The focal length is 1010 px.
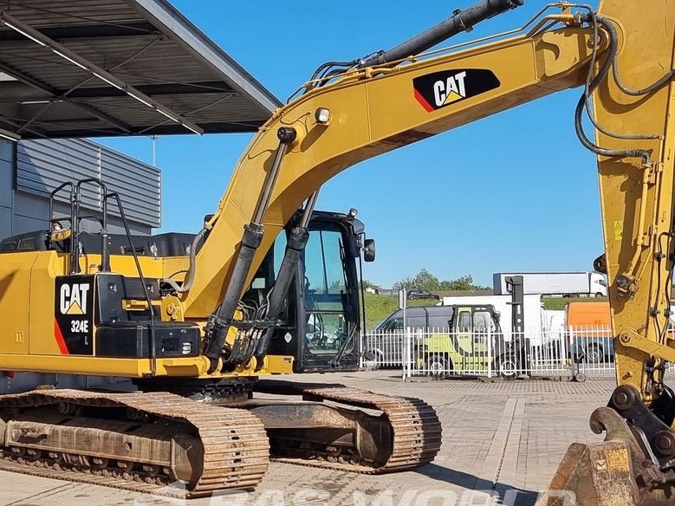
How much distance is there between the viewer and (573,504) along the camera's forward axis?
693 cm

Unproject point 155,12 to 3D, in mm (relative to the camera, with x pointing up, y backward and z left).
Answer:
(3121, -13069, 2362)

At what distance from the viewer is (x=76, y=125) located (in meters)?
18.7

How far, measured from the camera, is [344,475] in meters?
10.2

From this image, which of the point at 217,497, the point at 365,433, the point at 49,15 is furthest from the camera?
the point at 49,15

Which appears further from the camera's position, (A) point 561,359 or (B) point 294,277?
(A) point 561,359

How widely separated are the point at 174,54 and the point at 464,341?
44.6 feet

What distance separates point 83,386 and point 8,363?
663 centimetres

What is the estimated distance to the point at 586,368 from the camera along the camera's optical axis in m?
28.1

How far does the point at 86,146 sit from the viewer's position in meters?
21.5

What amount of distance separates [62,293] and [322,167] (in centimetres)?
329

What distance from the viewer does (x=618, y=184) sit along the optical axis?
7621 mm

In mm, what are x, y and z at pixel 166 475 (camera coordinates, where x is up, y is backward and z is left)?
(-2080, -9540, 1598)

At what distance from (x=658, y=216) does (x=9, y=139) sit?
14.4 meters

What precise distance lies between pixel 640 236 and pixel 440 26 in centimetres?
292

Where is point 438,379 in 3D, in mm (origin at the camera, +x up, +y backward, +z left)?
(-3219, -25831, -2591)

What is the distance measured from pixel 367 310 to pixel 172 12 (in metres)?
42.5

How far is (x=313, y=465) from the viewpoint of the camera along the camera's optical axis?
10.7 meters

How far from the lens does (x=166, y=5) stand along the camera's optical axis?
43.7 feet

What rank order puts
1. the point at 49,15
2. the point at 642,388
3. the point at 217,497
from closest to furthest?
the point at 642,388
the point at 217,497
the point at 49,15

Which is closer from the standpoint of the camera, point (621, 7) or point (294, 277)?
point (621, 7)

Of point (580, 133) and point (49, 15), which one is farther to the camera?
point (49, 15)

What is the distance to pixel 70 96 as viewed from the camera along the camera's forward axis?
16879 millimetres
